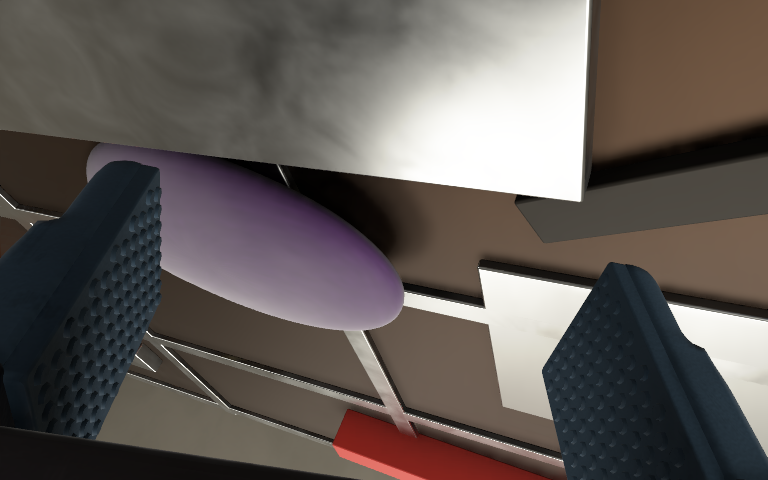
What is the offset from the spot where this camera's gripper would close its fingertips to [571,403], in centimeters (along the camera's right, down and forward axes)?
(4.4, 2.7, -0.2)

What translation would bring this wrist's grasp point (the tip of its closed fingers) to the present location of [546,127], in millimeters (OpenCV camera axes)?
(69, -55, 108)

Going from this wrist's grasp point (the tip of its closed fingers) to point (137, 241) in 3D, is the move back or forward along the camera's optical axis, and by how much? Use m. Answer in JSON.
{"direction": "back", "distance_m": 0.025}

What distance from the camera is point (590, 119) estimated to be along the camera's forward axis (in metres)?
0.24

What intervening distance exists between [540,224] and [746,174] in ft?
0.32

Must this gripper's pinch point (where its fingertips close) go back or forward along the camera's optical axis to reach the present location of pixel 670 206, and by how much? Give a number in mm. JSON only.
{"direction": "forward", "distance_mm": 130}

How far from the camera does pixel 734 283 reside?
0.992 ft

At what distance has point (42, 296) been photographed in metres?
0.08

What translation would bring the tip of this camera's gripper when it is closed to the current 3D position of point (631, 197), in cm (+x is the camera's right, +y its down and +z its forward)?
(11.5, -2.9, 13.4)

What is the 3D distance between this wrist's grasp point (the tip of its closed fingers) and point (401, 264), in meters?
0.28

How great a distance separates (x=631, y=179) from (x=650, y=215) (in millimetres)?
24

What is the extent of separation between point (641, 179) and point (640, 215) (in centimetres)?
2.4

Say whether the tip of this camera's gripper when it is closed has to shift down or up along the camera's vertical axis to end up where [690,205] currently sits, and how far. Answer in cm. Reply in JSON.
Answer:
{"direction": "up", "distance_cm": 2.5}

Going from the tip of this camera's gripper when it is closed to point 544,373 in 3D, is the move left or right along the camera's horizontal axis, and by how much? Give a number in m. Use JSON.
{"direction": "right", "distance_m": 0.042}

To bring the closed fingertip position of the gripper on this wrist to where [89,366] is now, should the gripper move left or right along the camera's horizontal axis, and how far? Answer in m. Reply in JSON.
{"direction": "left", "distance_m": 0.046}

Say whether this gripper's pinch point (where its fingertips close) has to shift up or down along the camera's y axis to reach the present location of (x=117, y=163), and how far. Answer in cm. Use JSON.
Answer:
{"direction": "up", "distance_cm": 2.4}

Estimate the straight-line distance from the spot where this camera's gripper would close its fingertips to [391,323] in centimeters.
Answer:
37.2

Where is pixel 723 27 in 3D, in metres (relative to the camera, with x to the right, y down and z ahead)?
(0.119, -0.074, 0.203)

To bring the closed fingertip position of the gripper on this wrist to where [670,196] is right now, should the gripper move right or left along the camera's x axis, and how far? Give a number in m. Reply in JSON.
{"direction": "right", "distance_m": 0.128}

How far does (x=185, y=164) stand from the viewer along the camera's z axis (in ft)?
1.23
